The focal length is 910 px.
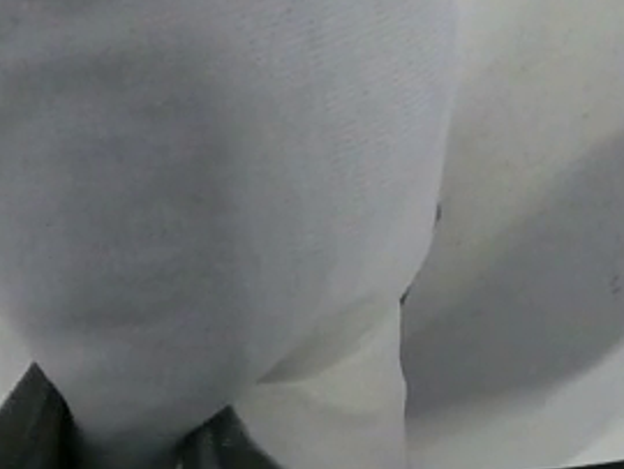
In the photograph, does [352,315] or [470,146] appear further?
[470,146]

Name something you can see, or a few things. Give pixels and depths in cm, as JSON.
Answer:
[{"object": "bunched t-shirt", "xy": [199, 109], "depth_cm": 11.9}]

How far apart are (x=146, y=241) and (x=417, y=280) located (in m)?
0.09

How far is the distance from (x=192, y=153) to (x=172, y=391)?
32 millimetres

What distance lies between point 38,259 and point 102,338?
0.045ft

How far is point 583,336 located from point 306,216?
12.8cm

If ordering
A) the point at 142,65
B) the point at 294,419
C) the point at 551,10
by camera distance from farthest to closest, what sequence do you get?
the point at 551,10 → the point at 294,419 → the point at 142,65

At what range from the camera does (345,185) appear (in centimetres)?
13.4

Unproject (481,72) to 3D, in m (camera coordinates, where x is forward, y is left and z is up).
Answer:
(0.181, -0.032, 0.031)

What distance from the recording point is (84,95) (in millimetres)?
114

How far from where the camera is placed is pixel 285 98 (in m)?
0.12

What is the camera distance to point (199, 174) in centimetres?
12.0

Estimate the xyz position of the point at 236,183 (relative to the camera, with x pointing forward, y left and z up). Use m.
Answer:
(0.123, 0.010, 0.007)

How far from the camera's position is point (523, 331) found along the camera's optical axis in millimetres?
225

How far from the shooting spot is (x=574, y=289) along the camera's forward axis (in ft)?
0.74

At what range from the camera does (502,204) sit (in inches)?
7.93

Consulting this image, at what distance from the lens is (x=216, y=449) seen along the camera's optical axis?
0.10 m

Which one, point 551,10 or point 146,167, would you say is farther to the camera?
point 551,10
